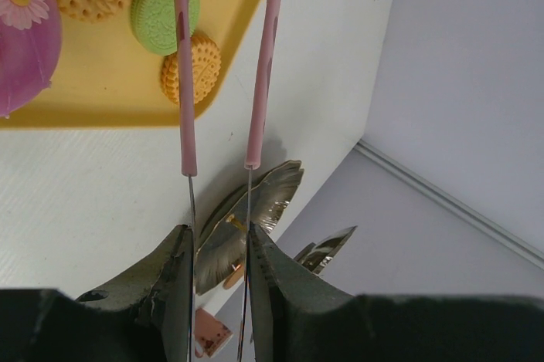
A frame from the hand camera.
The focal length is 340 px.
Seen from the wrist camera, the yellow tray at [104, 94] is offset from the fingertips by 69 millimeters left.
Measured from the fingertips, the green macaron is 117 millimeters away.
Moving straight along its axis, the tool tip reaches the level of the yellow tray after 87 millimeters.
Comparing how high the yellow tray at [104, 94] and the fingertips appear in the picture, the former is higher.
